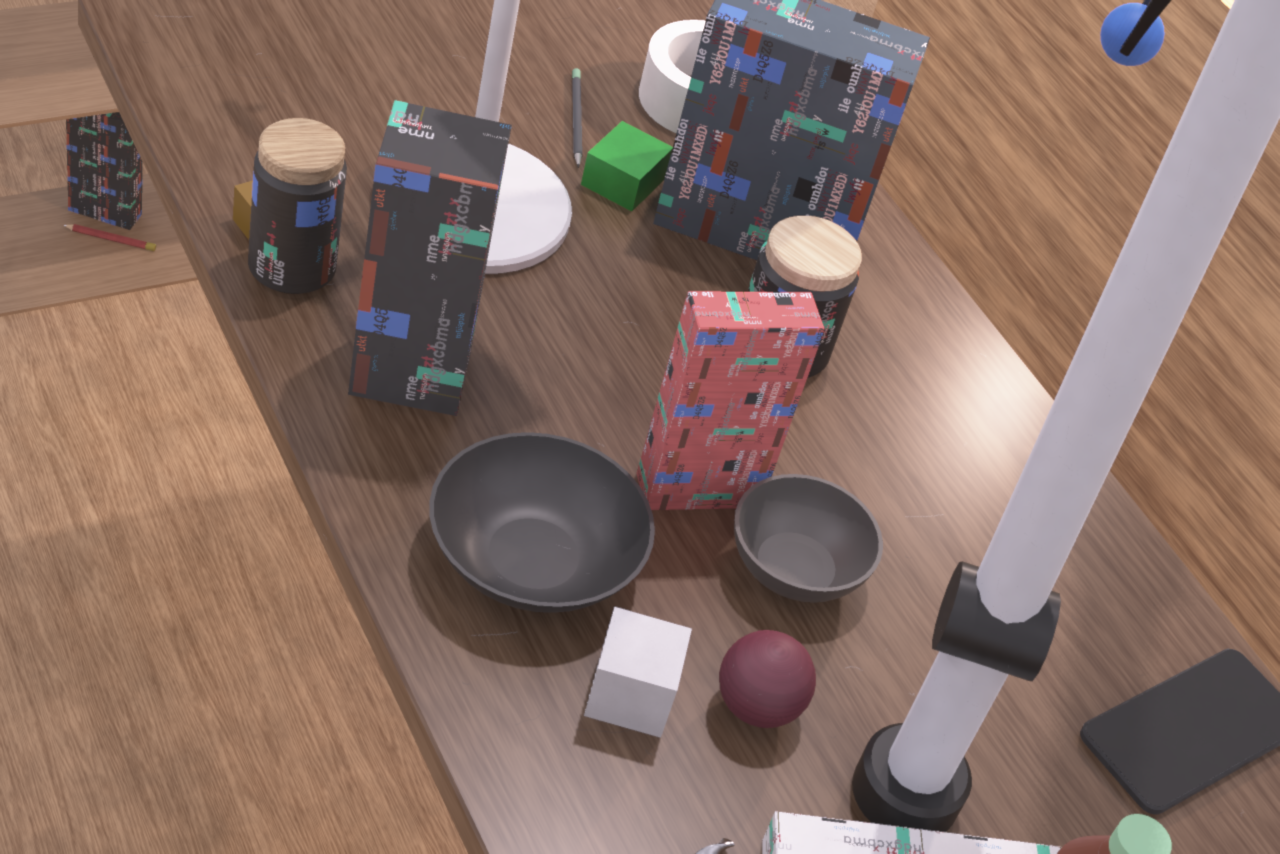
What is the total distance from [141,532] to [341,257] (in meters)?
0.863

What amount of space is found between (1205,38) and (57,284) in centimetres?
146.8

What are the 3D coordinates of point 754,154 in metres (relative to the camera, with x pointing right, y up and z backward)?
(0.089, 0.211, -1.506)

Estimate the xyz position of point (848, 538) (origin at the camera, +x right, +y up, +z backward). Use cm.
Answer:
(14.6, -7.8, -136.3)

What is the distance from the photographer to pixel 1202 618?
1.397 m

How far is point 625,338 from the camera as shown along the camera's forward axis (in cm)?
148.2

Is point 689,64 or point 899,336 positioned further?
point 689,64

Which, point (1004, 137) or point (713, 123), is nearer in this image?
point (713, 123)

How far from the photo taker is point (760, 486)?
1.350 meters

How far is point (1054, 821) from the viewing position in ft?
4.096

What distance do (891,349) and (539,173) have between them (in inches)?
12.52

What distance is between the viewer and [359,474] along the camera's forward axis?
1.338 meters

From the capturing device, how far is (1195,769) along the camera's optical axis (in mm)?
1289

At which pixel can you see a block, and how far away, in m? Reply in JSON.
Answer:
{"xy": [638, 672], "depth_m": 1.203}

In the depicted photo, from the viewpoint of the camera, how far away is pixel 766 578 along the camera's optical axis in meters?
1.301

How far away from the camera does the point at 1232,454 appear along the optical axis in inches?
69.60

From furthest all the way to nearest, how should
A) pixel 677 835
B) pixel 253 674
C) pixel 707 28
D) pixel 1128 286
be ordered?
pixel 253 674 → pixel 707 28 → pixel 677 835 → pixel 1128 286

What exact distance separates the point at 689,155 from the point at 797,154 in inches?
3.46

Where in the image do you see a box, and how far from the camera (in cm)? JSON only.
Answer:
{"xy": [727, 396], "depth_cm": 129.2}
